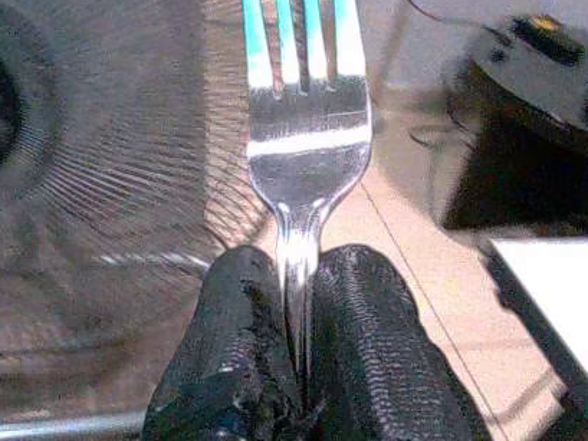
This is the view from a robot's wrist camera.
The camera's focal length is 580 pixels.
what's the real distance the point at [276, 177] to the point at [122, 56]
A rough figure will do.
I'd say 9 inches.
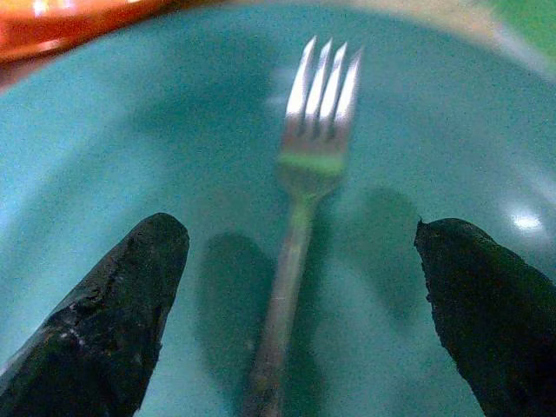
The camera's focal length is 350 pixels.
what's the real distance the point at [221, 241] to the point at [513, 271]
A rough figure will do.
I'd say 3 inches.
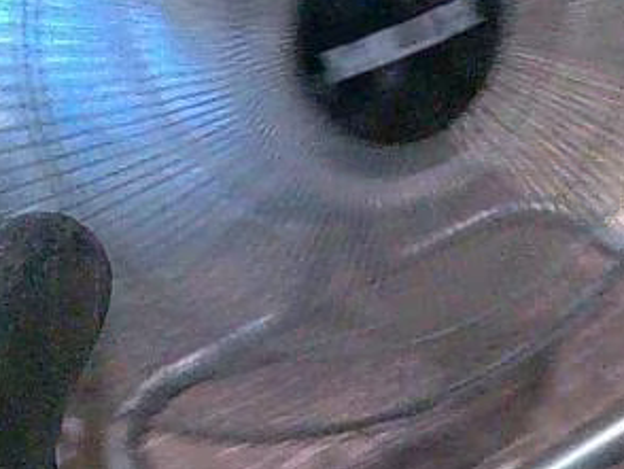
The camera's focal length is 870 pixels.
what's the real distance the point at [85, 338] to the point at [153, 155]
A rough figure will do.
I'd say 7 inches.
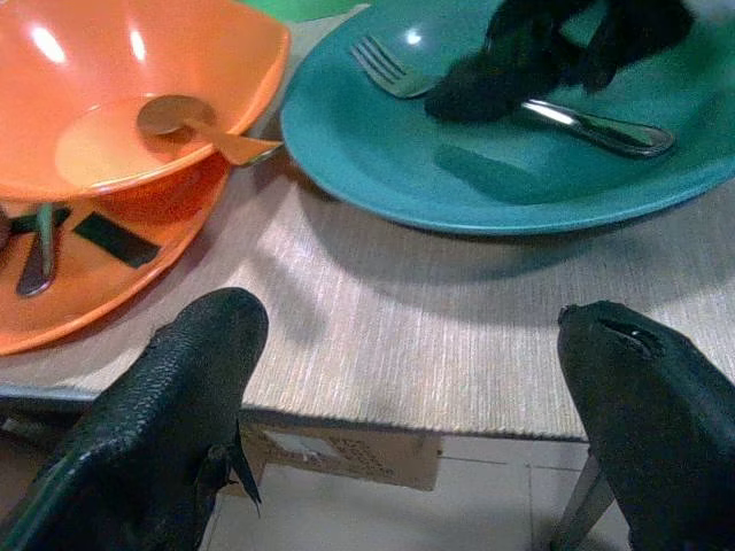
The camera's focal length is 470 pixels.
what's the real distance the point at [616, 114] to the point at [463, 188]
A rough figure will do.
I'd say 3 inches.
